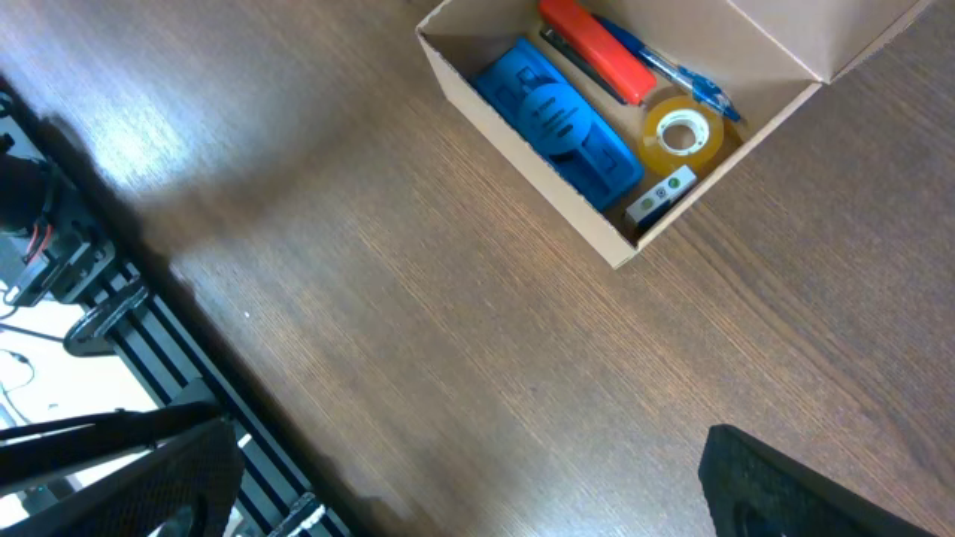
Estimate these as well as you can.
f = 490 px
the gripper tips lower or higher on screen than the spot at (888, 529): higher
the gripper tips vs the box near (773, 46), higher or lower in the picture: lower
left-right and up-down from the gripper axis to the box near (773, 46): 17 cm to the right, 7 cm up
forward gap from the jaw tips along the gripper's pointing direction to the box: 22 cm
